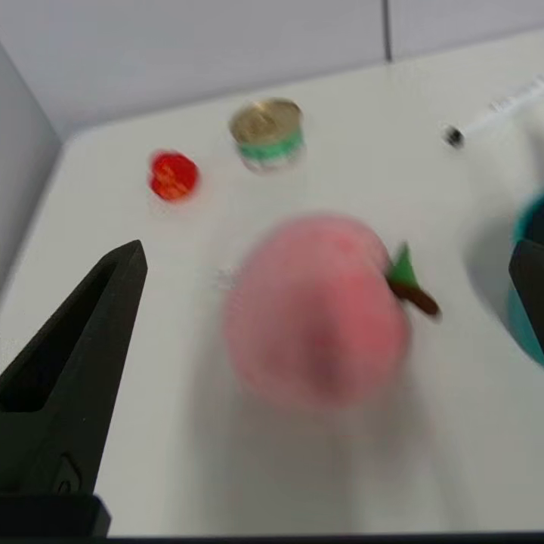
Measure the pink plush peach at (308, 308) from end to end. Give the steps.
Physical size ≈ 10.4 cm
Edges: (283, 223), (338, 406)
Size in pixels = √((338 − 283)² + (406 − 223)²) = 191 px
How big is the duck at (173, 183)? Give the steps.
Physical size ≈ 4.5 cm
Edges: (172, 202), (176, 151)
Size in pixels = √((176 − 172)² + (202 − 151)²) = 51 px
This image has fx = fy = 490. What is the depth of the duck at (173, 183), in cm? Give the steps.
Depth = focal length × physical size / size in pixels = 490 × 4.5 / 51 = 43.2 cm
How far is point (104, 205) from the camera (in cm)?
45.8
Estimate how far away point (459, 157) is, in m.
0.41
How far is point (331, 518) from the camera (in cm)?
24.4
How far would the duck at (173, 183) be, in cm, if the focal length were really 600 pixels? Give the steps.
Depth = focal length × physical size / size in pixels = 600 × 4.5 / 51 = 52.9 cm
